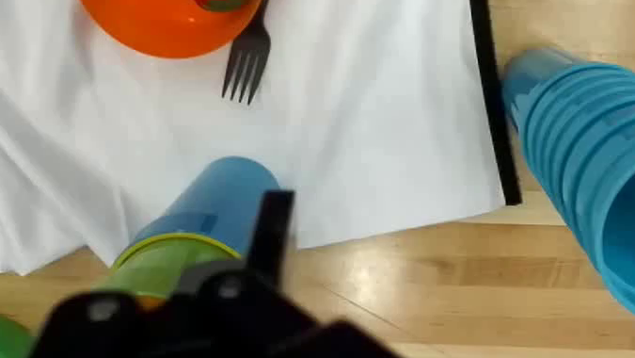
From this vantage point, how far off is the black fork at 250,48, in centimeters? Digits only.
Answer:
46.5
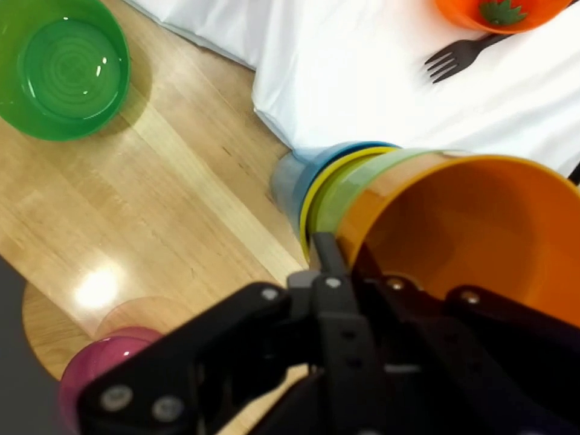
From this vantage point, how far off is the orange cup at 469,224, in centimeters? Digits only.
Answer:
21.7
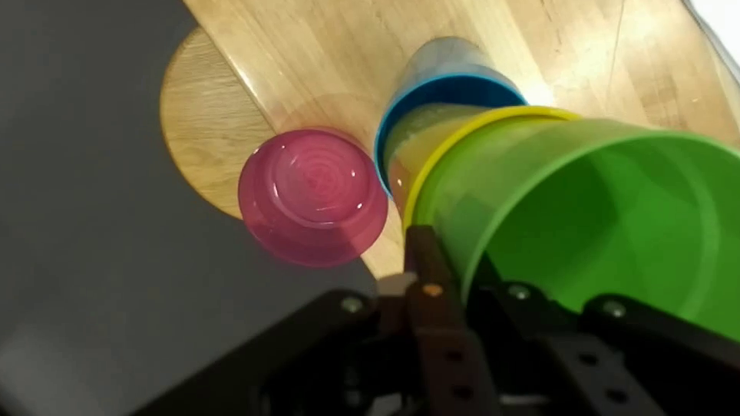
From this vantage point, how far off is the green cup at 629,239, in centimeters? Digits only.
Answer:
21.3
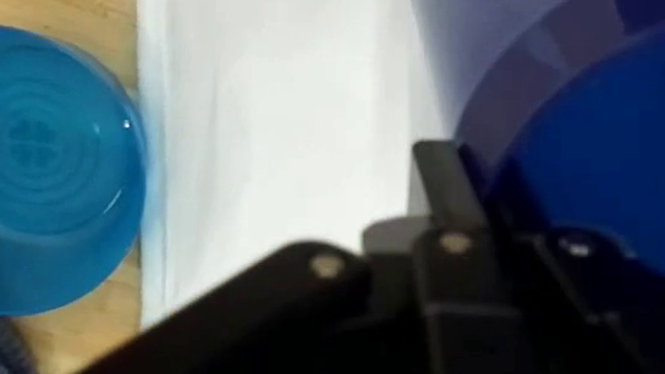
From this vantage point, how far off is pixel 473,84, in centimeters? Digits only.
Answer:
16.5
